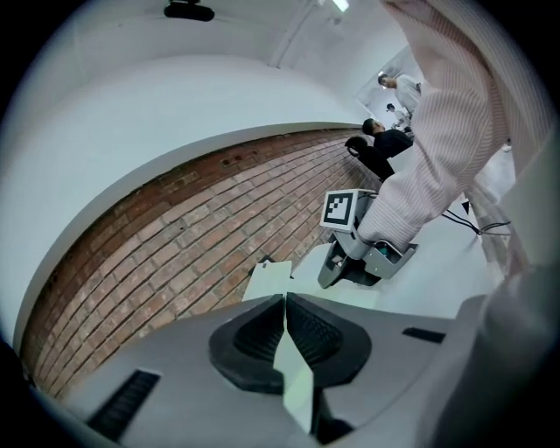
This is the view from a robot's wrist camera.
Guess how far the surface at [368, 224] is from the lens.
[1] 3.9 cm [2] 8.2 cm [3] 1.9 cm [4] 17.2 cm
4
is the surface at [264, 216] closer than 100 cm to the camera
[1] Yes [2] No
1
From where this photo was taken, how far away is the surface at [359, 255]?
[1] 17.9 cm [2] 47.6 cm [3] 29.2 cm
1
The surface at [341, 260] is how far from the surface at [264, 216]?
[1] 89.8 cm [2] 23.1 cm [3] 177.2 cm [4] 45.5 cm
4
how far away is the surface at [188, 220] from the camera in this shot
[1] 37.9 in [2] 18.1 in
2
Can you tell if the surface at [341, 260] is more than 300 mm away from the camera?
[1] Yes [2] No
2
